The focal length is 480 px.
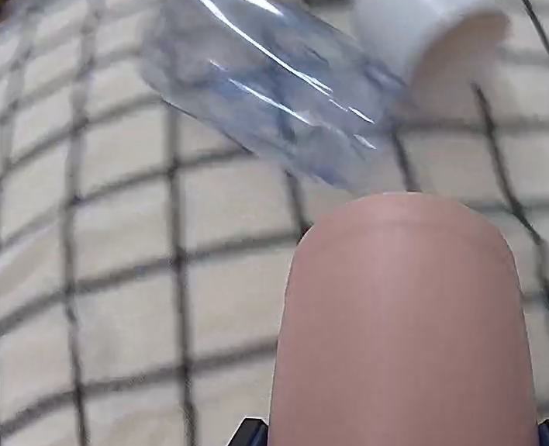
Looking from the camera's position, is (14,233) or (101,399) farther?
(14,233)

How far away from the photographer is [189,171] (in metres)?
0.245

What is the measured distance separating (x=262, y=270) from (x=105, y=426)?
10.4cm

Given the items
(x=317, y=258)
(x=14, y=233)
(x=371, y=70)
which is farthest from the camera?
(x=14, y=233)

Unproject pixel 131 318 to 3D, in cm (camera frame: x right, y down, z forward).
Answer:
(-6.9, 4.2, 21.6)

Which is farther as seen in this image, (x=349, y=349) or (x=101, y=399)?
(x=101, y=399)

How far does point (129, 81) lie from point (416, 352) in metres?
0.250

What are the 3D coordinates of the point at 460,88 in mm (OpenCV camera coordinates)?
(96, -77, 239)

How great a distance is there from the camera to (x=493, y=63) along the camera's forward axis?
25.3cm

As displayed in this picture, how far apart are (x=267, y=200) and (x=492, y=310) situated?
0.144 m

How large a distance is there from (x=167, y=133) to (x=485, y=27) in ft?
0.565

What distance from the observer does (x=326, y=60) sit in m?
0.187

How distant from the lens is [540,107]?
0.779 feet

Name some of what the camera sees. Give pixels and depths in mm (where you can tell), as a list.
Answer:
- pink cup (401, 424): 83 mm
- clear plastic bottle (269, 79)
- white cup (432, 17): 193 mm

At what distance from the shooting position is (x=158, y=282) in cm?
22.2

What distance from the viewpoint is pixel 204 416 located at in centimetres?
19.3

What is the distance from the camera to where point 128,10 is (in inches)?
12.29

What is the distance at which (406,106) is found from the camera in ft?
0.807
